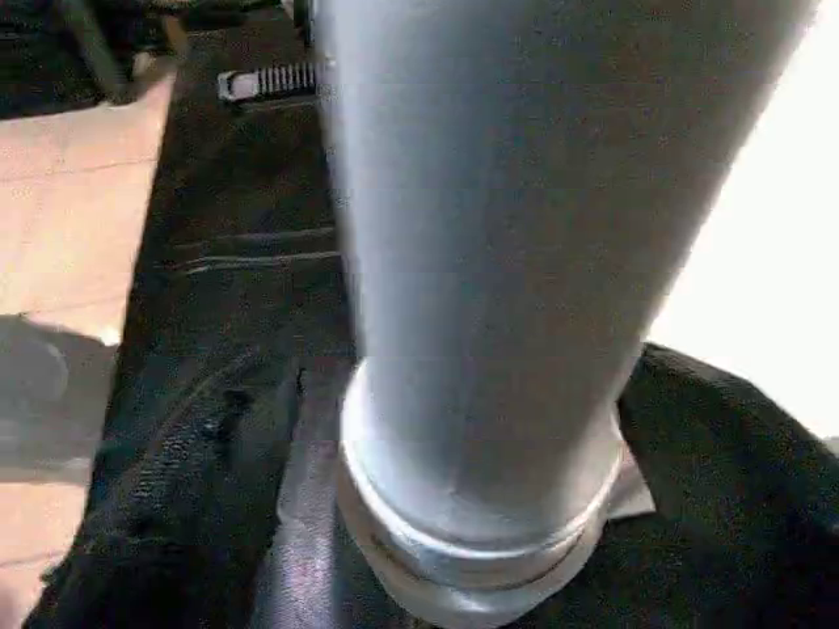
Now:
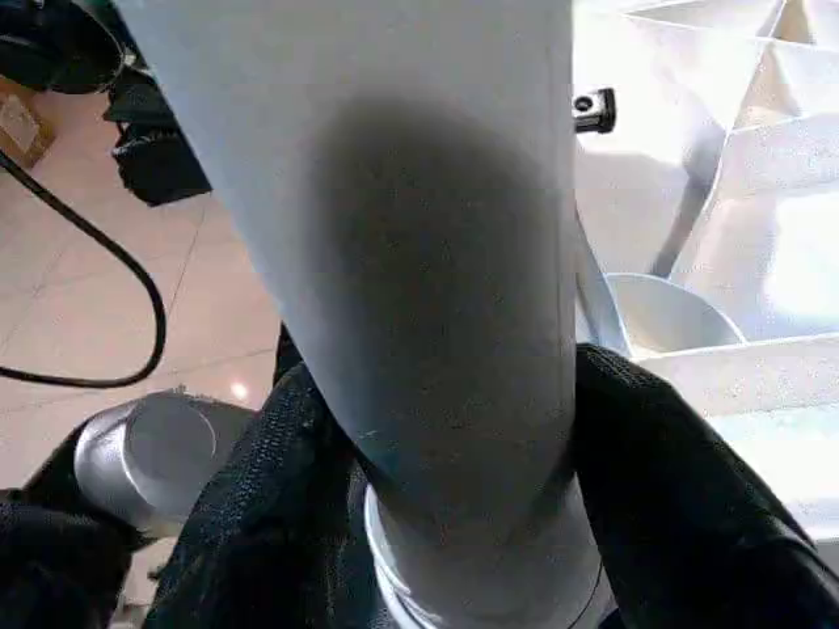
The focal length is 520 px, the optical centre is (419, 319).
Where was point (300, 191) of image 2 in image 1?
moved
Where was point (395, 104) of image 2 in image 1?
out of view
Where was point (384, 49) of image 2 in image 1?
out of view
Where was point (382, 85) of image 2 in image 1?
out of view
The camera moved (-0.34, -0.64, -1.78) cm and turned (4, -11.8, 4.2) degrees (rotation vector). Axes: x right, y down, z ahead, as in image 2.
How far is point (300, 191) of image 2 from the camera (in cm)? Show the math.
In image 1: it moved, so can't triangulate
Depth by eye ≈ 5.3 cm
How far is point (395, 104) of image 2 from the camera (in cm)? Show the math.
In image 1: out of view, so can't triangulate
Depth by eye ≈ 4.7 cm
